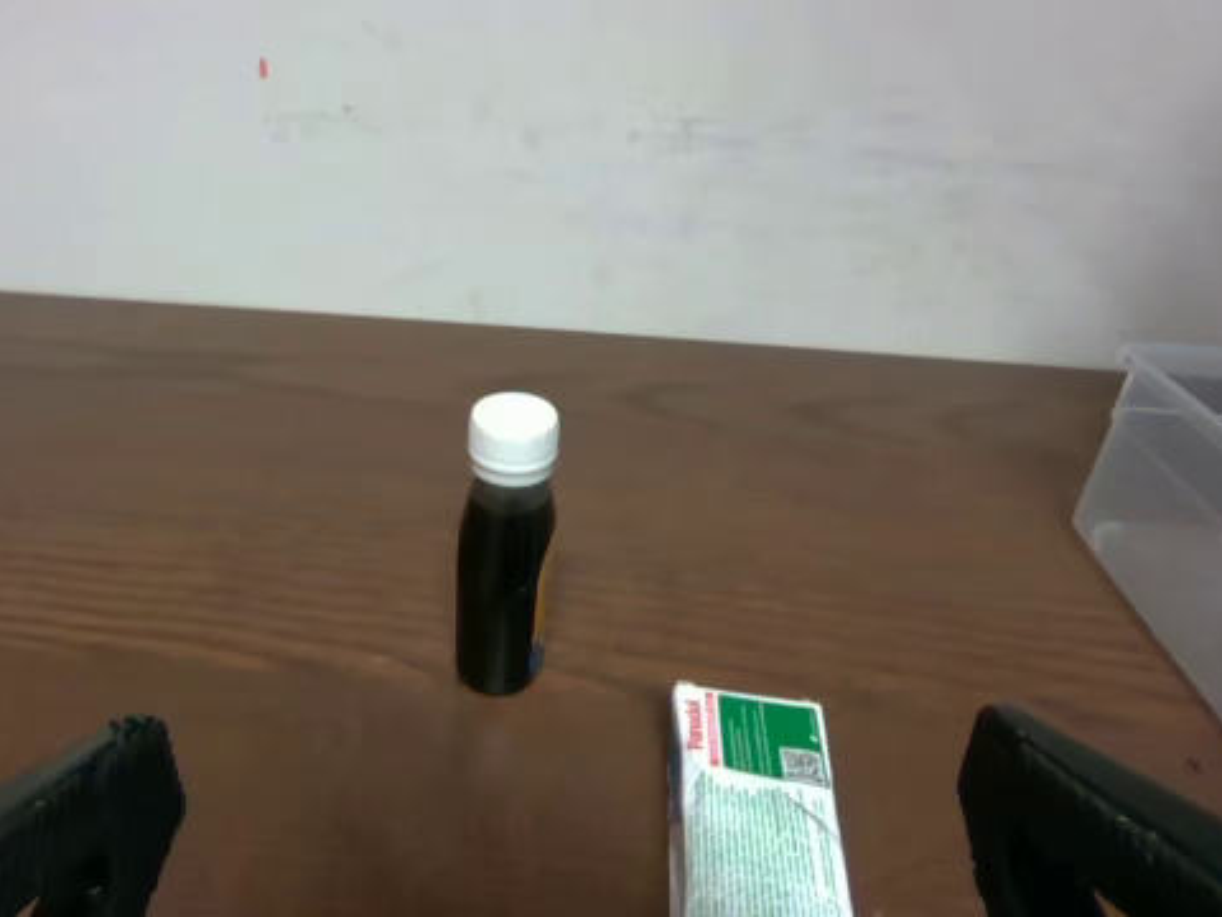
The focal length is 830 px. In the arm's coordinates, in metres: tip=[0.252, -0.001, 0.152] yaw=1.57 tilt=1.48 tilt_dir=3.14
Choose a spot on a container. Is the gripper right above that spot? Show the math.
Container: pixel (1220, 497)
Spot straight below the gripper: below the image
Gap right in the image ≈ 0.285 m
Gap up in the image ≈ 0.218 m
Image right, in the arm's axes = (cos(yaw), sin(yaw)) = (cos(1.57), sin(1.57)) = (0.001, 1.000)
Image up, in the arm's axes = (-sin(yaw), cos(yaw)) = (-1.000, 0.001)
Move = gap right * image right + gap up * image up = 0.285 * (0.001, 1.000) + 0.218 * (-1.000, 0.001) = (-0.218, 0.285) m
Target = tip + move = (0.252, -0.001) + (-0.218, 0.285) = (0.034, 0.284) m
Length of the move = sqrt((-0.218)^2 + 0.285^2) = 0.359 m
Lined up (within 0.02 m)? 0.359 >= 0.02, so no
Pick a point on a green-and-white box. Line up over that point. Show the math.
Green-and-white box: pixel (757, 854)
Spot straight below the gripper: below the image
Gap right in the image ≈ 0.070 m
Gap up in the image ≈ 0.077 m
Image right, in the arm's axes = (cos(yaw), sin(yaw)) = (cos(1.57), sin(1.57)) = (0.001, 1.000)
Image up, in the arm's axes = (-sin(yaw), cos(yaw)) = (-1.000, 0.001)
Move = gap right * image right + gap up * image up = 0.070 * (0.001, 1.000) + 0.077 * (-1.000, 0.001) = (-0.077, 0.070) m
Target = tip + move = (0.252, -0.001) + (-0.077, 0.070) = (0.175, 0.069) m
Length of the move = sqrt((-0.077)^2 + 0.070^2) = 0.104 m
Lined up before moving (within 0.02 m)? 0.104 >= 0.02, so no
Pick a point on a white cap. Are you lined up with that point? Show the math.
White cap: pixel (512, 419)
Spot straight below the gripper: below the image
Gap right in the image ≈ -0.008 m
Gap up in the image ≈ 0.175 m
Image right, in the arm's axes = (cos(yaw), sin(yaw)) = (cos(1.57), sin(1.57)) = (0.001, 1.000)
Image up, in the arm's axes = (-sin(yaw), cos(yaw)) = (-1.000, 0.001)
Move = gap right * image right + gap up * image up = -0.008 * (0.001, 1.000) + 0.175 * (-1.000, 0.001) = (-0.175, -0.008) m
Target = tip + move = (0.252, -0.001) + (-0.175, -0.008) = (0.077, -0.009) m
Length of the move = sqrt((-0.175)^2 + (-0.008)^2) = 0.175 m
Lined up (within 0.02 m)? 0.175 >= 0.02, so no
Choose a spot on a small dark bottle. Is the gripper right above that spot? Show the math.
Small dark bottle: pixel (507, 526)
Spot straight below the gripper: below the image
Gap right in the image ≈ -0.007 m
Gap up in the image ≈ 0.164 m
Image right, in the arm's axes = (cos(yaw), sin(yaw)) = (cos(1.57), sin(1.57)) = (0.001, 1.000)
Image up, in the arm's axes = (-sin(yaw), cos(yaw)) = (-1.000, 0.001)
Move = gap right * image right + gap up * image up = -0.007 * (0.001, 1.000) + 0.164 * (-1.000, 0.001) = (-0.164, -0.007) m
Target = tip + move = (0.252, -0.001) + (-0.164, -0.007) = (0.088, -0.008) m
Length of the move = sqrt((-0.164)^2 + (-0.007)^2) = 0.164 m
Lined up (within 0.02 m)? 0.164 >= 0.02, so no
